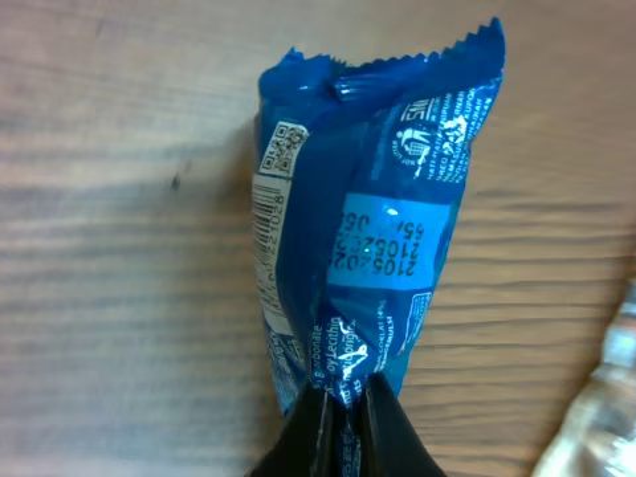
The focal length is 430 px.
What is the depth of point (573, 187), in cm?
19.7
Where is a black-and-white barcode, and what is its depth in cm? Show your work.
Location: (289, 137)
Opposite edges: (274, 174), (293, 124)
Span in the image = sqrt((293 - 274)^2 + (174 - 124)^2) = 53 px
True span: about 1.2 cm
Depth = focal length * true span / span in the image = 430 * 1.2 / 53 = 9.7 cm
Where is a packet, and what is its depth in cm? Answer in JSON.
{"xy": [369, 126], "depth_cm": 8.4}
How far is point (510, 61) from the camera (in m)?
0.185
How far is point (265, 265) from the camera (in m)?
0.100
